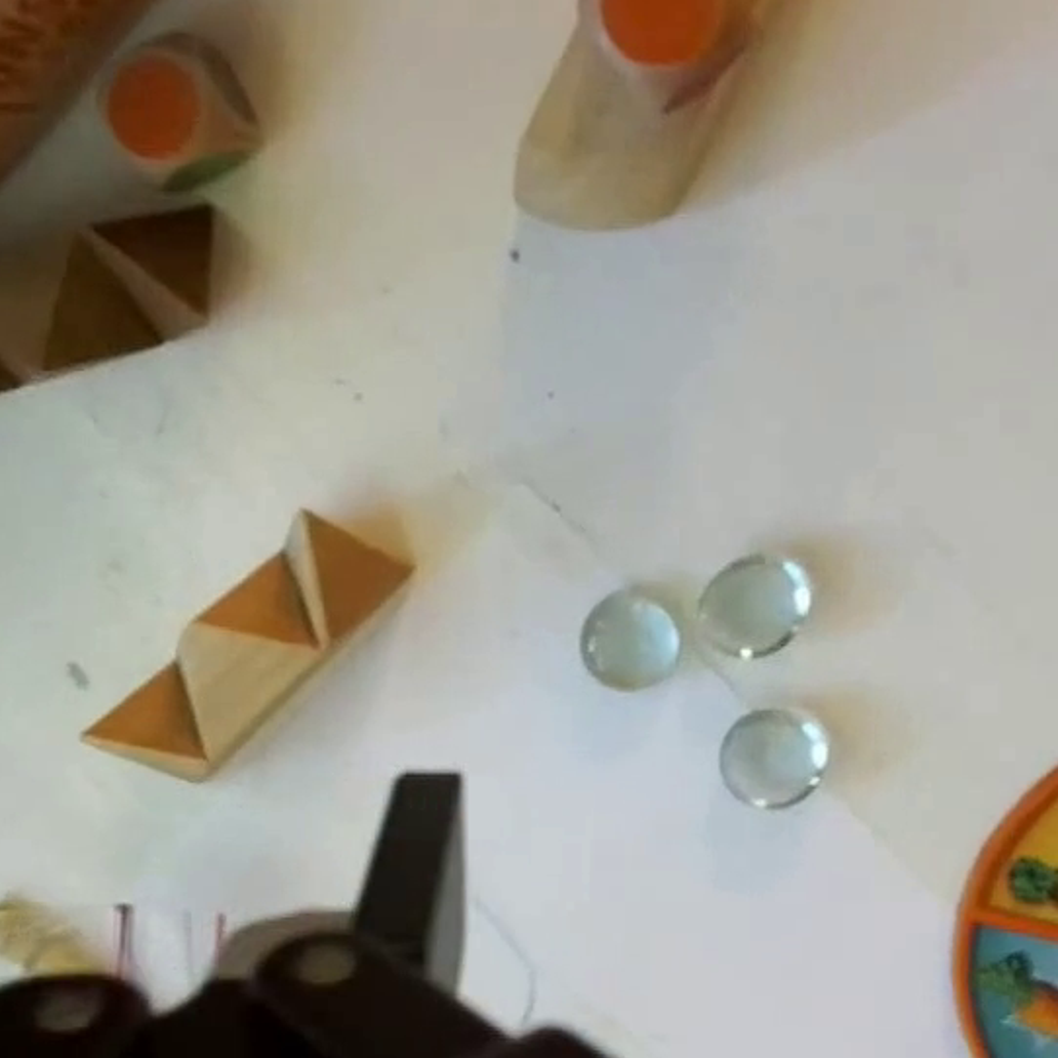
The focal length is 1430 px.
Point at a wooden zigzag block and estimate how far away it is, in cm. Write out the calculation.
Position in the image: (272, 631)
Endpoints: (139, 762), (359, 541)
Apparent size = √((359 - 139)² + (762 - 541)²) = 312 px
True size ≈ 5.8 cm
Depth = focal length × true size / apparent size = 1430 × 5.8 / 312 = 26.6 cm
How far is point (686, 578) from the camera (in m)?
0.260
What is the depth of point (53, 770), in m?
0.289
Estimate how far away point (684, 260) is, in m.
0.247
